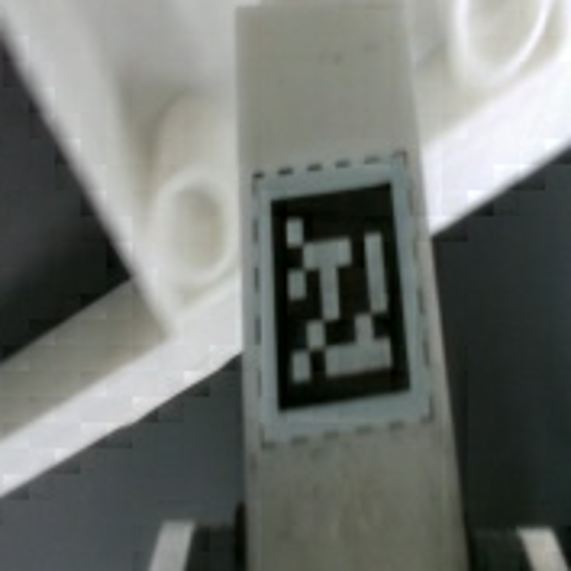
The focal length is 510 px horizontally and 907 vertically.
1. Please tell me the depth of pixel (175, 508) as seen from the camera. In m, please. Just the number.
0.337
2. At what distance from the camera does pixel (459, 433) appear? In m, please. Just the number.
0.324
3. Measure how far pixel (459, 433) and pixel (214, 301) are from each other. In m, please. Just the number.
0.187
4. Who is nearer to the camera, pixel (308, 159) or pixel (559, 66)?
pixel (308, 159)
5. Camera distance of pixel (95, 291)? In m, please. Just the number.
0.244
